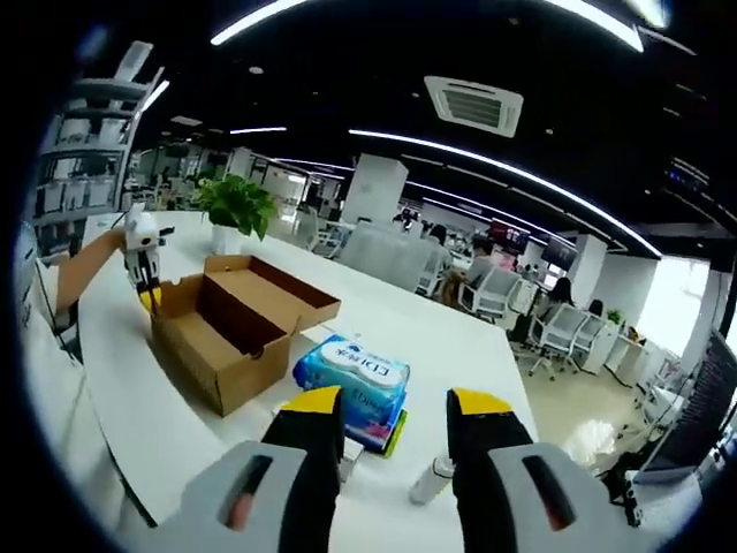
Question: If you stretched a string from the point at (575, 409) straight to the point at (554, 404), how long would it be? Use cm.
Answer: approx. 34.5 centimetres

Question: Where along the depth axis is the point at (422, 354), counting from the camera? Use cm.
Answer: approx. 62.2 centimetres

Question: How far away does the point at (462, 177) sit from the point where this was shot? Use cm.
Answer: approx. 476.6 centimetres

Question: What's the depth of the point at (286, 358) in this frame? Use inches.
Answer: approx. 14.5 inches

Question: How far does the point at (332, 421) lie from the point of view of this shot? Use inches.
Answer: approx. 2.9 inches

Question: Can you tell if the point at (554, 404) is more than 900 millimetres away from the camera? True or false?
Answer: true

